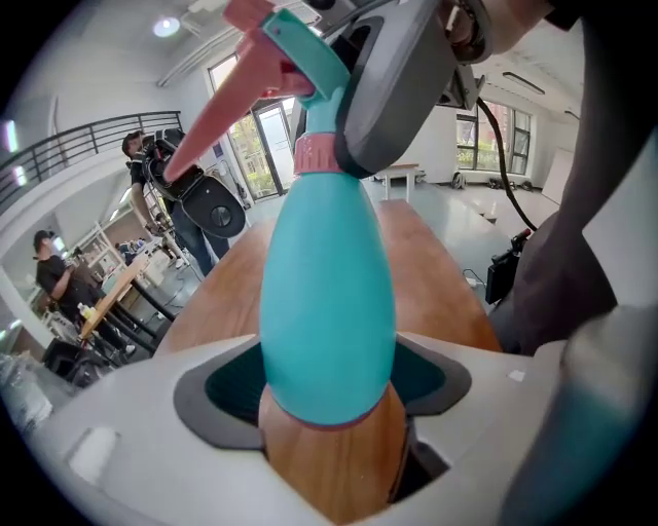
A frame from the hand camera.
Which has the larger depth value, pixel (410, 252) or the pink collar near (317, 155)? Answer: pixel (410, 252)
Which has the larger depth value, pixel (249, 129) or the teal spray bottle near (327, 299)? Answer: pixel (249, 129)
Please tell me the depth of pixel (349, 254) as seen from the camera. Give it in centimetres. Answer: 7.2 centimetres
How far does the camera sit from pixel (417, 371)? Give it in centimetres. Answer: 7.0 centimetres
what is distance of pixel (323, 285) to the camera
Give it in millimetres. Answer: 69 millimetres
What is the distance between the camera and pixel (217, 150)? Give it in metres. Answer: 3.048 metres
